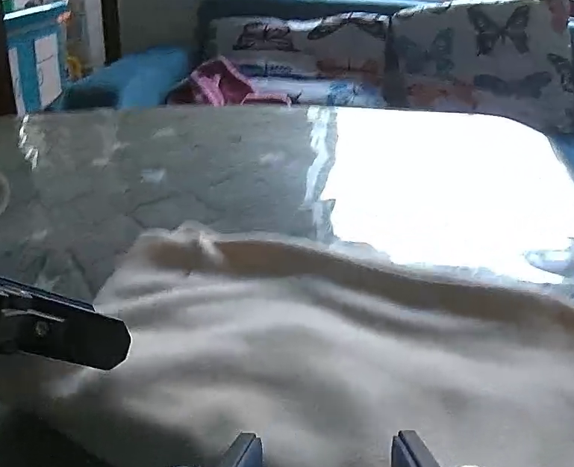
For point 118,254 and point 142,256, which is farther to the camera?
point 118,254

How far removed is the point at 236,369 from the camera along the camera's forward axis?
7.82 inches

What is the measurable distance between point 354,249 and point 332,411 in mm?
161

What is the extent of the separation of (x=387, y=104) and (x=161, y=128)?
1.311 metres

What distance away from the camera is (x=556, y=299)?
23.0 cm

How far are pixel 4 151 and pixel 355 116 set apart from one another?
0.382 meters

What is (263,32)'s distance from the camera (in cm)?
176.2

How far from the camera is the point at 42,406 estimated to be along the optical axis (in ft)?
0.620

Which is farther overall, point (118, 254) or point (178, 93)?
point (178, 93)

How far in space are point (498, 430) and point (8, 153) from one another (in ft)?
1.802

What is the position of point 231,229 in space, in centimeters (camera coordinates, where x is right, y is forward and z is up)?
(-3.6, 35.7, 0.3)

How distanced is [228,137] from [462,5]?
143.3cm

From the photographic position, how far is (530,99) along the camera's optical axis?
1651 millimetres

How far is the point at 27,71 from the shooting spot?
2.936 meters

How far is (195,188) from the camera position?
0.419 meters

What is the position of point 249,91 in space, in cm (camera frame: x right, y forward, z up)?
(-11.3, 159.5, 41.9)

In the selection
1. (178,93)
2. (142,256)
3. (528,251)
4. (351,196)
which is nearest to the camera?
(142,256)

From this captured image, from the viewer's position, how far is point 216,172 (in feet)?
1.464

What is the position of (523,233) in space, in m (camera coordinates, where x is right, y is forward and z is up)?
(0.157, 0.346, 0.003)

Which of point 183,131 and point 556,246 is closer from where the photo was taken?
point 556,246

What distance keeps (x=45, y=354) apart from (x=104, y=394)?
1.30 inches

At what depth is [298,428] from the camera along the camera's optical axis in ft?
0.566

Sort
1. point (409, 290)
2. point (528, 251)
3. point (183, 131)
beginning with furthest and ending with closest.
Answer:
point (183, 131) → point (528, 251) → point (409, 290)
